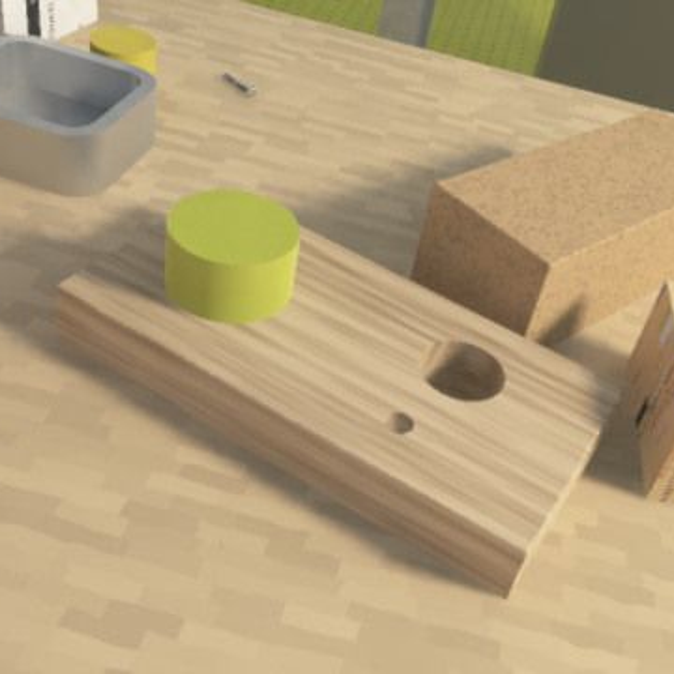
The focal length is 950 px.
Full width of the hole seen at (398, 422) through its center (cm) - 1.2 cm
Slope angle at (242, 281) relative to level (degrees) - 90 degrees
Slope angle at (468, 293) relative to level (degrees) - 90 degrees
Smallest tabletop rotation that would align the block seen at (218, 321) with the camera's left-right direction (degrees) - 33 degrees
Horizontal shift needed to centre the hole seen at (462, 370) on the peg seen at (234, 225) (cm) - 10.8 cm
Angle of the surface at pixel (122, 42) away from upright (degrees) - 90 degrees
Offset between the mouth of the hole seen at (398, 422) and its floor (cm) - 0.4 cm
